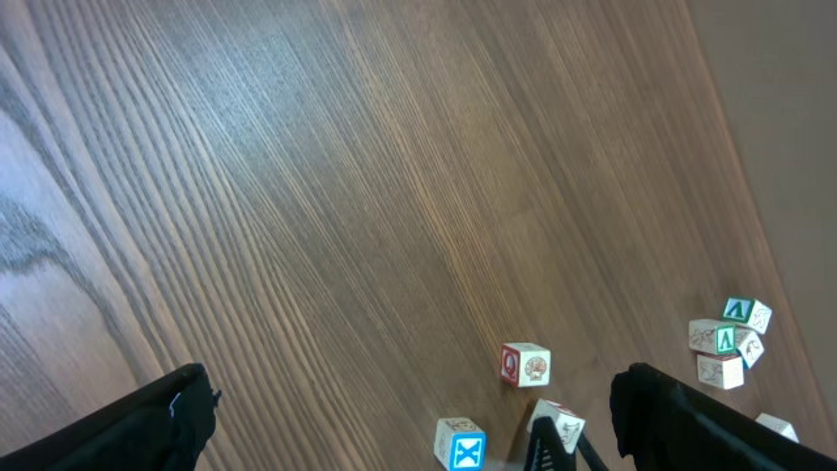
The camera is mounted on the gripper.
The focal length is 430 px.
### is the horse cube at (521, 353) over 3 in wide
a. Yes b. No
b

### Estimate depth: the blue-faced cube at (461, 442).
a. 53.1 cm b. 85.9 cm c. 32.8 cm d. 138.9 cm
c

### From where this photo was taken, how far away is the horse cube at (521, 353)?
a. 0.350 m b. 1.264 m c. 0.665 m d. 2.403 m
a

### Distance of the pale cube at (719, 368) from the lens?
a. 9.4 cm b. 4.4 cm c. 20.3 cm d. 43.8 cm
d

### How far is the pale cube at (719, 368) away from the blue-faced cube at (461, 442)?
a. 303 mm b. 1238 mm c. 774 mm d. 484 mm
a

